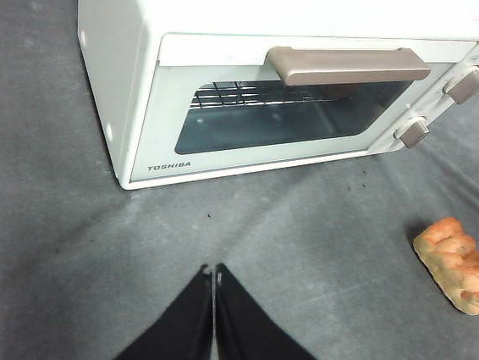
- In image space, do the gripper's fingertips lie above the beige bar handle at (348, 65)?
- No.
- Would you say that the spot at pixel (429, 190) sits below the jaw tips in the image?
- No.
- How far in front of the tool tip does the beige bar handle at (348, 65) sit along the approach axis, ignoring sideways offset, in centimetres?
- 16.3 cm more.
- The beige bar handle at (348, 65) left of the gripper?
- no
